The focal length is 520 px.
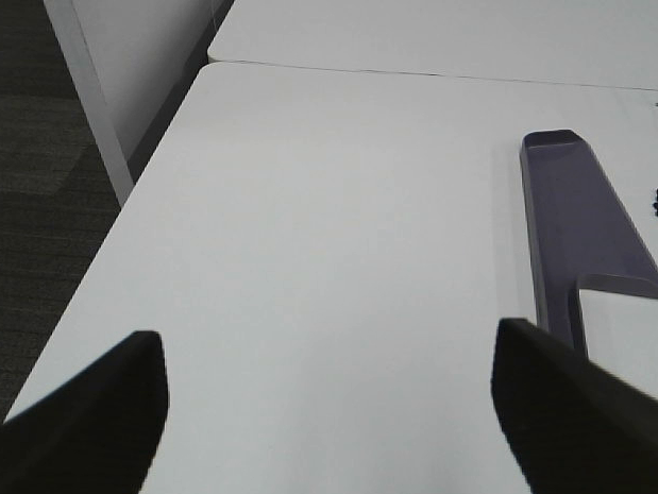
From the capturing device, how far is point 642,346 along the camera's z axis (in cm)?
40.5

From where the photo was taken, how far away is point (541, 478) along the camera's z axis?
0.102 metres

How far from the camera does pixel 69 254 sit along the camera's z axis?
4.306 feet

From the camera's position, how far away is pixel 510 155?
53.7cm

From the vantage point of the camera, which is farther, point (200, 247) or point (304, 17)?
point (304, 17)

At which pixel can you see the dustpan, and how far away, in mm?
(576, 219), 483 mm

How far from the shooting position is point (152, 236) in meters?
0.464

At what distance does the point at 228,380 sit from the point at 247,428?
3.8cm

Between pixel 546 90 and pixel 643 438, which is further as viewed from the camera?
pixel 546 90

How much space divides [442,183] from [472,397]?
0.215m

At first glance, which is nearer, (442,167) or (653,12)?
(442,167)

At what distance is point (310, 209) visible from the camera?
19.16 inches

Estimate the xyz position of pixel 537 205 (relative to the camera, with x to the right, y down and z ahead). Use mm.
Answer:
(194, -39, 493)

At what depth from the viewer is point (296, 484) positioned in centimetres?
34.0

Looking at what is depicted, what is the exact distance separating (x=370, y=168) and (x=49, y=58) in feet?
5.849

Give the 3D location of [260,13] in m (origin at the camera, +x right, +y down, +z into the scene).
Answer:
(-0.093, -0.321, 0.710)

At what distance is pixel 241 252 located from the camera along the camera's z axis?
453 mm

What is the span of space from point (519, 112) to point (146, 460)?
22.41 inches
